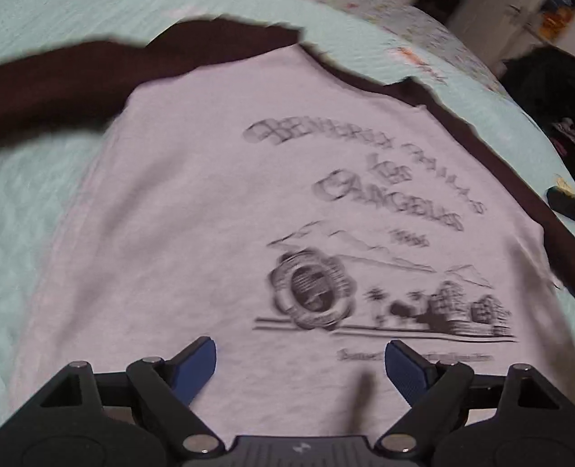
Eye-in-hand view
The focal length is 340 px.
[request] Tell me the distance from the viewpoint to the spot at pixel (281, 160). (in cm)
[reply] 25 cm
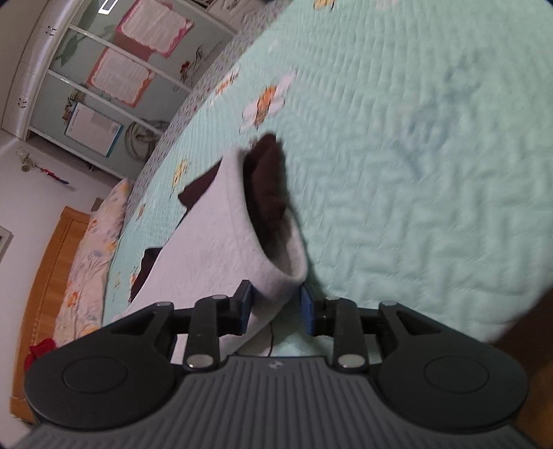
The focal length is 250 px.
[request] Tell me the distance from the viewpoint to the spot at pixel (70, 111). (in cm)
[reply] 179 cm
